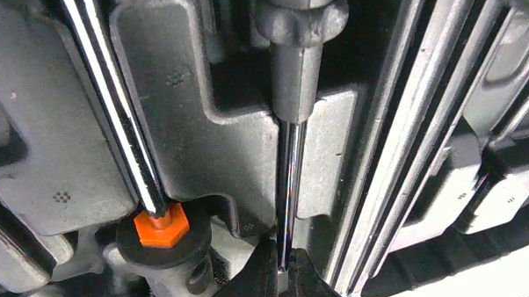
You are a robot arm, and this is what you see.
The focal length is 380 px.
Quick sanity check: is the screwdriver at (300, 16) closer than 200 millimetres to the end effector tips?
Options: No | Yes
Yes
